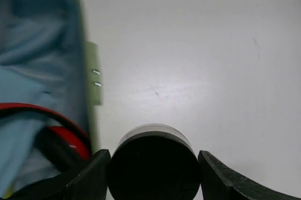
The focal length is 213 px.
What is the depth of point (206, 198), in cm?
12.7
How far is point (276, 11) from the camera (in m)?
0.464
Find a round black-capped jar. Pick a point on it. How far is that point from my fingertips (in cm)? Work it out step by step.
Where the fingertips would meet: pixel (155, 154), depth ≈ 14.9 cm
Round black-capped jar: pixel (154, 174), depth ≈ 13.7 cm
Forward = object depth - fingertip depth = 13.7 - 14.9 = -1.2 cm
Right of the fingertips ≈ 0.0 cm
Down from the fingertips ≈ 1.1 cm
Straight-line distance = √(forward² + right² + down²) = √((-1.2)² + 0.0² + 1.1²) = 1.6 cm
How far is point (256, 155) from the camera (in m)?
0.435
